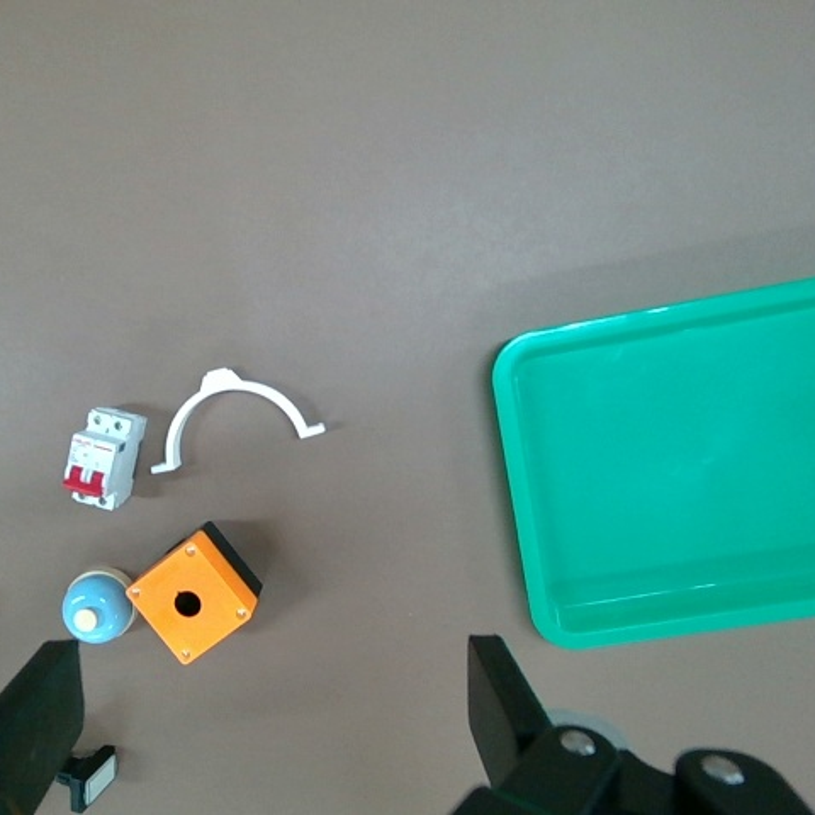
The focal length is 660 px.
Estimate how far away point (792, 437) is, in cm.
52.4
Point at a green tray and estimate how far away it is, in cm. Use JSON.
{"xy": [681, 437], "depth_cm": 53.2}
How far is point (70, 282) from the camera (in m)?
0.563
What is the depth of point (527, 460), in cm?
53.3
